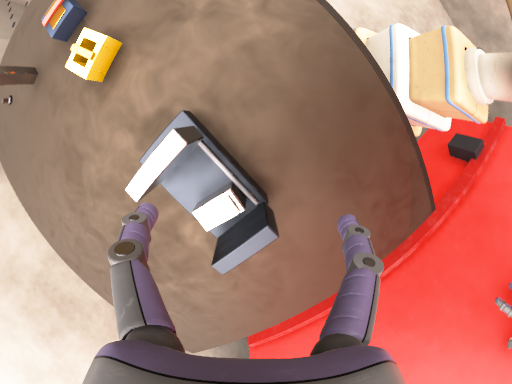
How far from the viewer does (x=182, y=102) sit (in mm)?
203

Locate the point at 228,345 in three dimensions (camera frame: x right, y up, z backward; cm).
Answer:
(-19.7, -110.0, -110.5)

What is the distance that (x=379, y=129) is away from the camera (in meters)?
0.220

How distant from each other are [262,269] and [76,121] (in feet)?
1.232

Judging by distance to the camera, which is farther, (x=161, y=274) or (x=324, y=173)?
(x=161, y=274)

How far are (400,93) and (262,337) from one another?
0.989 metres

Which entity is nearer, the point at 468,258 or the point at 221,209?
the point at 221,209

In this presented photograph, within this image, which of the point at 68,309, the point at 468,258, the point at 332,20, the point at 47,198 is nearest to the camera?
the point at 332,20

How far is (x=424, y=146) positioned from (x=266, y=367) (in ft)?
4.254

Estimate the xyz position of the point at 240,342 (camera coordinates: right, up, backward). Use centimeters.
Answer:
(-11.9, -116.0, -120.8)

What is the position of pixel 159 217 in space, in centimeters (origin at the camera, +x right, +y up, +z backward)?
(-13.7, -3.6, -25.5)

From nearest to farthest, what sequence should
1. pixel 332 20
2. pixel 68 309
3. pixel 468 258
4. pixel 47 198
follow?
1. pixel 332 20
2. pixel 47 198
3. pixel 468 258
4. pixel 68 309

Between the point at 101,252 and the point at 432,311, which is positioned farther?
the point at 432,311

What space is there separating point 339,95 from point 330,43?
6.9 cm

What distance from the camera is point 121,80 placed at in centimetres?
18.5

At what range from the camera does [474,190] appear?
436 mm

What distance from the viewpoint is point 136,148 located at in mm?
220

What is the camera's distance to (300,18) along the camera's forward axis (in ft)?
0.552

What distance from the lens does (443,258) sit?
423mm

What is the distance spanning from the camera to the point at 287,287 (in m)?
0.311

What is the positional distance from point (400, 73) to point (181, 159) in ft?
1.652

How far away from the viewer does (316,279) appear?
1.008ft

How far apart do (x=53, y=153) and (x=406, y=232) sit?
651 mm
